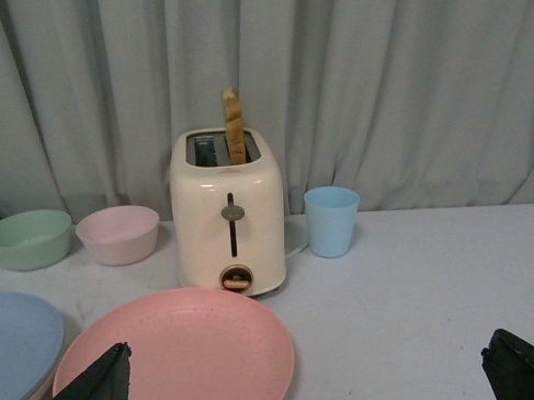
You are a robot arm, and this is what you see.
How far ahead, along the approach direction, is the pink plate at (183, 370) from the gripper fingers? Approx. 24.9 centimeters.
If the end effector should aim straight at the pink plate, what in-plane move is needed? Left: 8.2 centimeters, then down: 26.5 centimeters.
